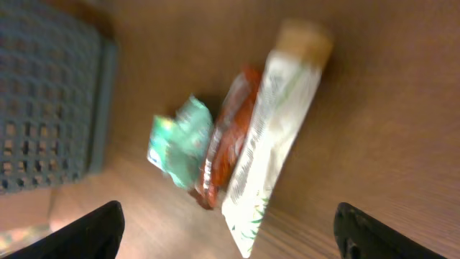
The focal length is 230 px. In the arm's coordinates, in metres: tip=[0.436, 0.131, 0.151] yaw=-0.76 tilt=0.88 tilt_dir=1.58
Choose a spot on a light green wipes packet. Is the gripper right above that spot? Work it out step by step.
Light green wipes packet: at (180, 135)
Going straight down, the gripper lands at: (338, 188)
Error right in the image ≈ -0.173 m
Error up in the image ≈ 0.057 m
Image right, in the arm's axes = (cos(yaw), sin(yaw)) = (cos(-0.76), sin(-0.76)) = (0.725, -0.689)
Image up, in the arm's axes = (-sin(yaw), cos(yaw)) = (0.689, 0.725)
Move = error right * image right + error up * image up = -0.173 * (0.725, -0.689) + 0.057 * (0.689, 0.725) = (-0.086, 0.161) m
Goal = tip + move = (0.436, 0.131) + (-0.086, 0.161) = (0.350, 0.292) m
Length of the move = sqrt((-0.086)^2 + 0.161^2) = 0.183 m
Lined up (within 0.02 m)? 0.183 >= 0.02, so no
